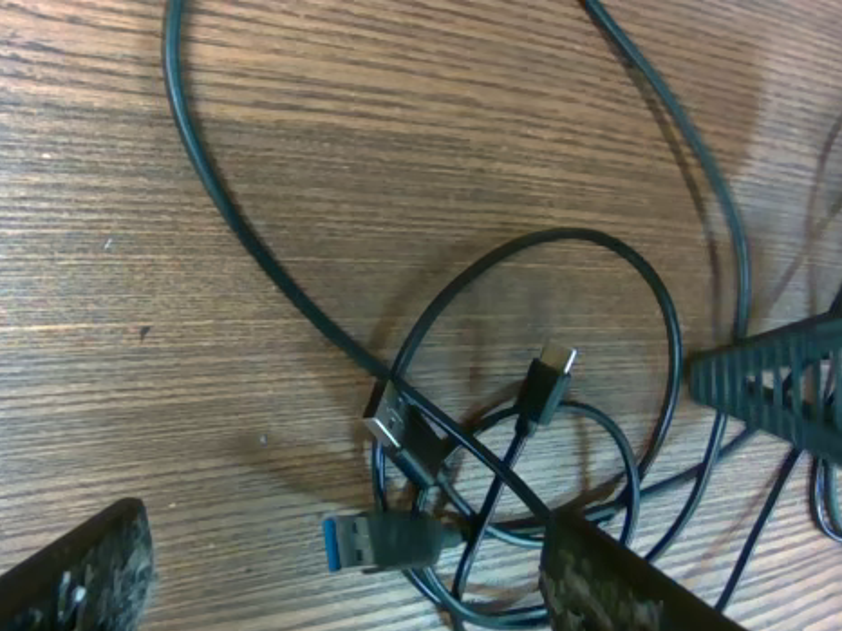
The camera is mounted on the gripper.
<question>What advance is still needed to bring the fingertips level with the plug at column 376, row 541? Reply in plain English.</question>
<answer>Moving straight along its axis, the tool tip reaches the level of the plug at column 376, row 541 after 1.6 inches.</answer>
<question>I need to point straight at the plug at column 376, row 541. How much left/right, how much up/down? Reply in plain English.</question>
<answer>Relative to where the gripper currently aims, the plug at column 376, row 541 lies 0.2 inches to the right and 1.8 inches down.</answer>
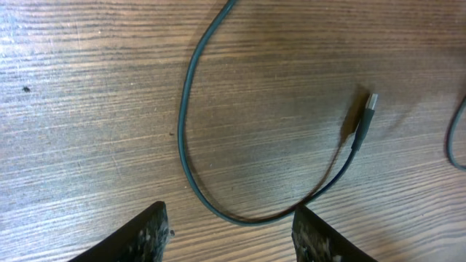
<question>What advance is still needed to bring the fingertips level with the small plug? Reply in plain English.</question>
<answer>Moving straight along its axis, the tool tip reaches the level of the small plug after 4.4 inches.</answer>
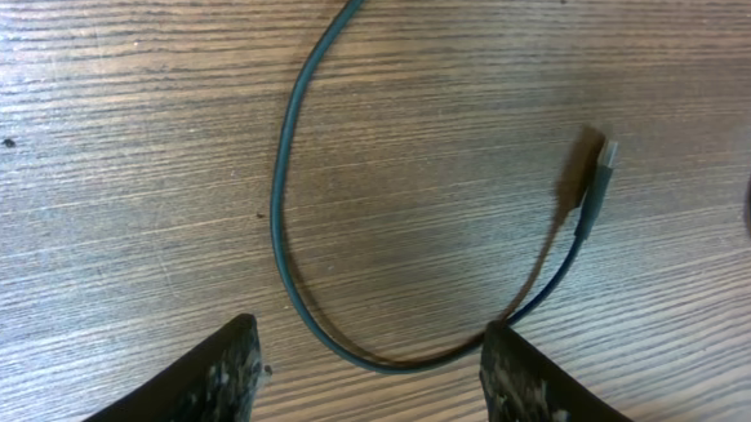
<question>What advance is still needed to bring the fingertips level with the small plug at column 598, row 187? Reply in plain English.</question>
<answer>Moving straight along its axis, the tool tip reaches the level of the small plug at column 598, row 187 after 4.4 inches.</answer>
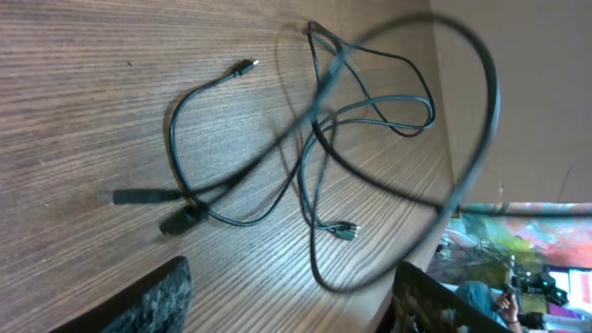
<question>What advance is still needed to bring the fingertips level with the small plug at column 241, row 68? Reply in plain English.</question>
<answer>Moving straight along its axis, the tool tip reaches the level of the small plug at column 241, row 68 after 7.1 inches.</answer>
